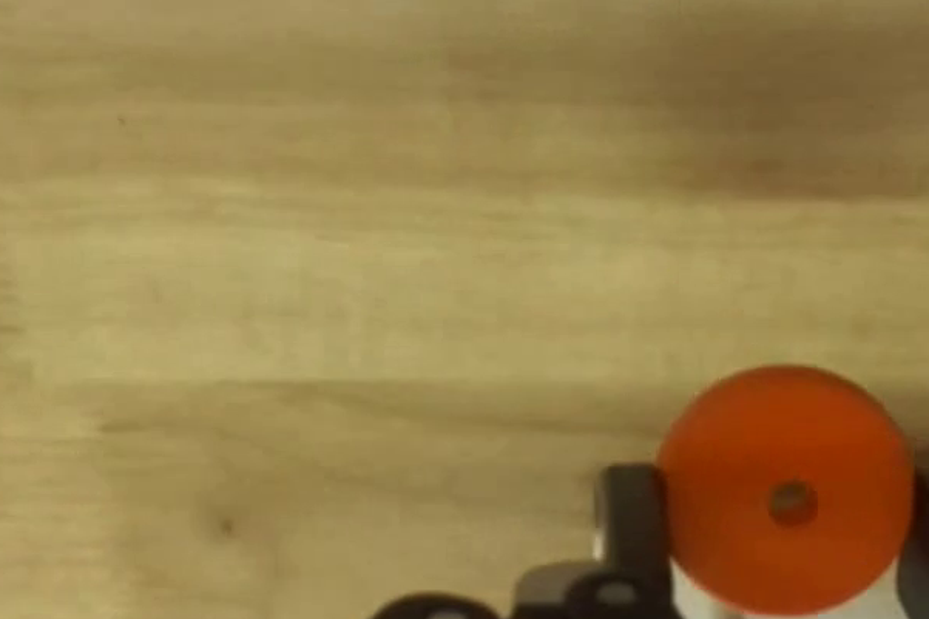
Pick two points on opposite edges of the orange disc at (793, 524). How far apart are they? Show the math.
Actual span ≈ 3.7 cm
Edges: (770, 367), (807, 613)
Apparent span = √((807 - 770)² + (613 - 367)²) = 249 px
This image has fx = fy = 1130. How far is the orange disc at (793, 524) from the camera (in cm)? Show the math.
Distance = focal length · actual span / apparent span = 1130 · 3.7 / 249 = 16.8 cm
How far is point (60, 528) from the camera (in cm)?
23.8
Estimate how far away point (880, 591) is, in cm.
24.1
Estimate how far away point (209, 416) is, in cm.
22.9
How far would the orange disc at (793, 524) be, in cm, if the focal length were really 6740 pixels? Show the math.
Distance = focal length · actual span / apparent span = 6740 · 3.7 / 249 = 100.2 cm
